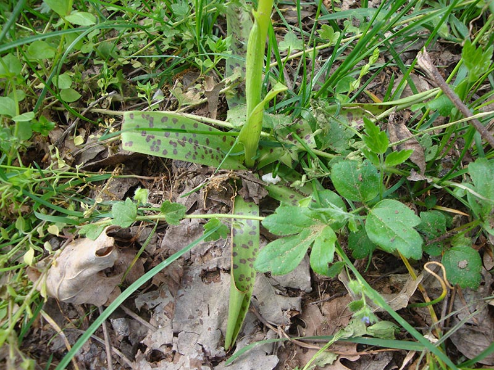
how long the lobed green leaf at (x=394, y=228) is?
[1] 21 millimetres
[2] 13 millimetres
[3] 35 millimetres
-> 3
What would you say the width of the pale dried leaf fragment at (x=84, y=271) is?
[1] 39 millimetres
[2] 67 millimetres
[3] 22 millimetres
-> 1
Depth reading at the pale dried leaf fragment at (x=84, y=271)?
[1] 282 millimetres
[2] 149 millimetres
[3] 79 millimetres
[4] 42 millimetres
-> 1
